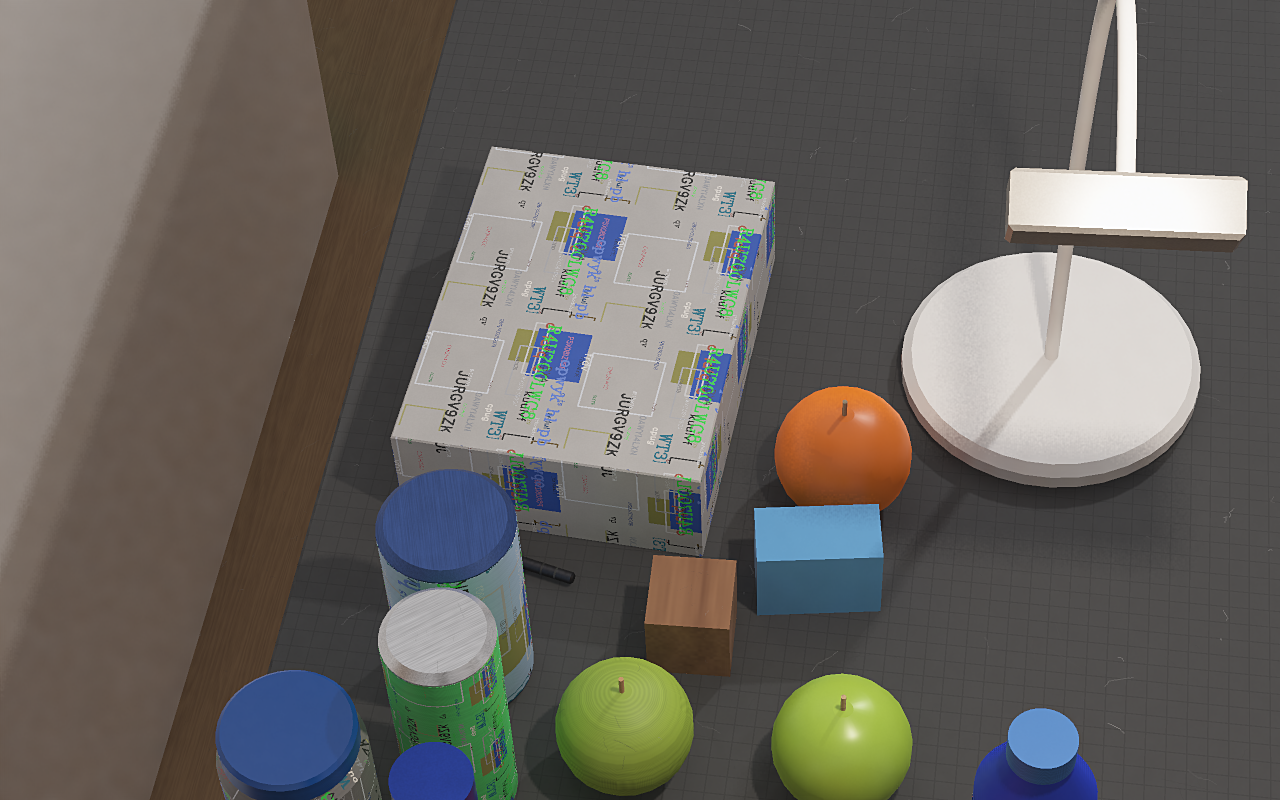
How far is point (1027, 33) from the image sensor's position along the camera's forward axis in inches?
62.51

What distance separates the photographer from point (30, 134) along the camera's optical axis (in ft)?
6.193

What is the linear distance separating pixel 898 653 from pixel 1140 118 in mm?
407

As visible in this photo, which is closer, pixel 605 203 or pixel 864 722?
pixel 864 722

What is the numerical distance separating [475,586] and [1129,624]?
13.31 inches

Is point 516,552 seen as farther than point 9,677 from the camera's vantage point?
No

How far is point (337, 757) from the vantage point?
115.5 centimetres

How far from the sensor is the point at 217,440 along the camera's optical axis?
7.989ft

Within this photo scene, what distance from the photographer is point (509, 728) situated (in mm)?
1220

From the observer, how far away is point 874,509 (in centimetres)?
130.5

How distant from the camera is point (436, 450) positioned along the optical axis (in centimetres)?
132.5

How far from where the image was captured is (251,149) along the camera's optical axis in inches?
96.95

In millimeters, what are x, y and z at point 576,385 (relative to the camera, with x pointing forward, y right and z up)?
(1341, -32, 7)

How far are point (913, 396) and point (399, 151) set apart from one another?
151.4 cm

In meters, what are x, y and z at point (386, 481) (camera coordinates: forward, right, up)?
(1.387, -0.134, -0.043)

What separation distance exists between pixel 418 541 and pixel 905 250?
398 mm

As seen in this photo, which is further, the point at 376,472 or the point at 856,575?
the point at 376,472
